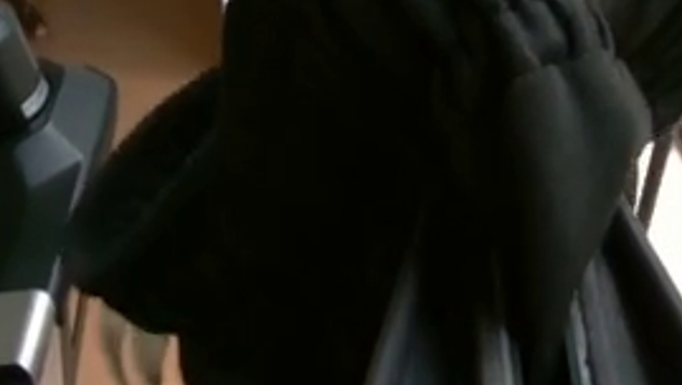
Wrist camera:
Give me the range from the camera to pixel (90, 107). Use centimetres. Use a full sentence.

The distance between the lens and pixel (90, 107) is 57.4 cm.

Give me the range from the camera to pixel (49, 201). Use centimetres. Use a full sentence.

The distance between the lens and pixel (49, 201) is 51.6 cm.

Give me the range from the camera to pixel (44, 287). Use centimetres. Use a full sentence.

The distance between the lens and pixel (44, 287) is 47.3 cm.

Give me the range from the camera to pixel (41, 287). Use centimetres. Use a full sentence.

The distance between the lens and pixel (41, 287) is 47.3 cm.

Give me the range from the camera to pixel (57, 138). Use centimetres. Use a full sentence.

The distance between the lens and pixel (57, 138) is 54.6 cm.

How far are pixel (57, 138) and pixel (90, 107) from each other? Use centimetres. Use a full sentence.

In the real scene, pixel (57, 138) and pixel (90, 107) are separated by 3.8 cm, point to point.

